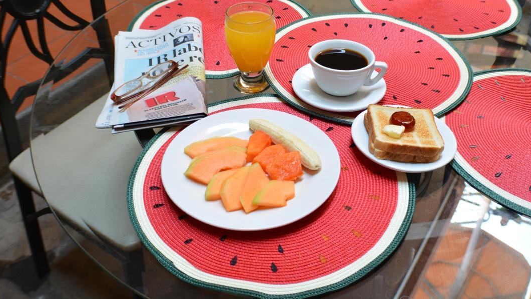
Operator: Where along the depth axis is the white saucer at (399, 166), counting from the camera? I need it in centimeters. Return JSON.
Robot: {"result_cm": 100.3}
Operator: Please identify which of the watermelon-print placemat at (284, 248) and the beige chair cushion at (85, 175) is nearest the camera. Return JSON.
Robot: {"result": "watermelon-print placemat"}
Operator: Quick sanity check: the glass of orange juice at (250, 42) more than 160 cm out from the camera? Return JSON.
Robot: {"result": false}
